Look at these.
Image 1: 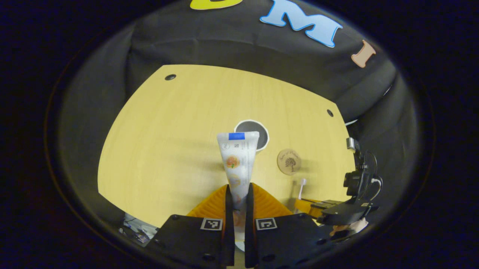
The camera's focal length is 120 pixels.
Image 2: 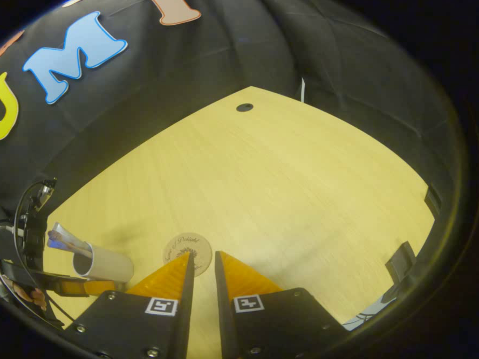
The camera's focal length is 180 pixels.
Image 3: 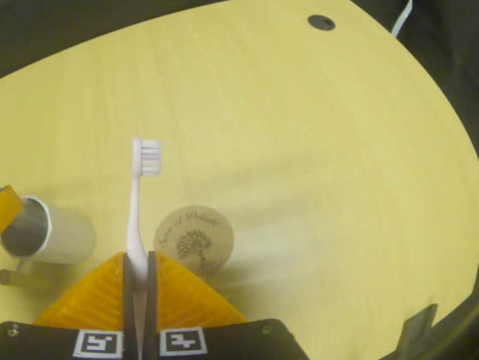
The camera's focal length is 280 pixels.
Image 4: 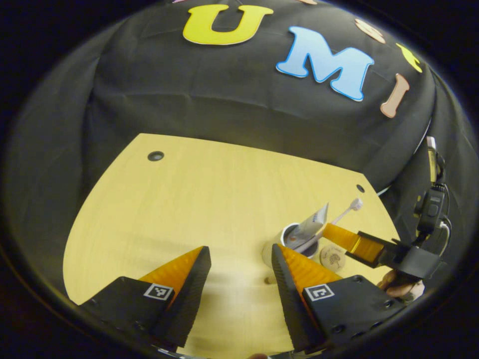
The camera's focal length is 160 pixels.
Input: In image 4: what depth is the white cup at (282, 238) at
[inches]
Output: 10.2 inches
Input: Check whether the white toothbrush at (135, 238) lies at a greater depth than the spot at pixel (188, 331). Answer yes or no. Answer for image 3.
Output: yes
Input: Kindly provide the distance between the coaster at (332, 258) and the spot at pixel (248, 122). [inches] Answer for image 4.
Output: 24.5 inches
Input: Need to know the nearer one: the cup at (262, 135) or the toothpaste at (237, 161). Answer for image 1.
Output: the toothpaste
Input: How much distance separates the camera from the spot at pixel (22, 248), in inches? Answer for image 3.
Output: 8.9 inches
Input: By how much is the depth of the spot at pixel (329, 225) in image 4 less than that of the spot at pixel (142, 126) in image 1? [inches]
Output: 3.8 inches
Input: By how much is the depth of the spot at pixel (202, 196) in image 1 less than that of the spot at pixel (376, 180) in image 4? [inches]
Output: 20.7 inches
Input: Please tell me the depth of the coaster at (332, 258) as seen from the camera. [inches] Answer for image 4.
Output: 13.1 inches
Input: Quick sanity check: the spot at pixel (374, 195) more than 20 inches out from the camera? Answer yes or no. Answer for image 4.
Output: yes
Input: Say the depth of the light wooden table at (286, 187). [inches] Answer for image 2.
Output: 12.4 inches
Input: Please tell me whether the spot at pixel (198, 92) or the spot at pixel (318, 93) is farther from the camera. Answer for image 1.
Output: the spot at pixel (318, 93)
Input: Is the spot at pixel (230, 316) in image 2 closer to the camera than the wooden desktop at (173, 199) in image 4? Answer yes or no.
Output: yes
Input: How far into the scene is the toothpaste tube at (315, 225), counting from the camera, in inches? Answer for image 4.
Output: 8.9 inches
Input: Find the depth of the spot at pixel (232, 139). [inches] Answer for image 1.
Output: 4.2 inches
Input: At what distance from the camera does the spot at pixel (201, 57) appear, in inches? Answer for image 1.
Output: 20.4 inches
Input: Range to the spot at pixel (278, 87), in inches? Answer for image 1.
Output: 22.3 inches
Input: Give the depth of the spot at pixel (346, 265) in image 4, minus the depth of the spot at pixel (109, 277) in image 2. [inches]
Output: 5.0 inches
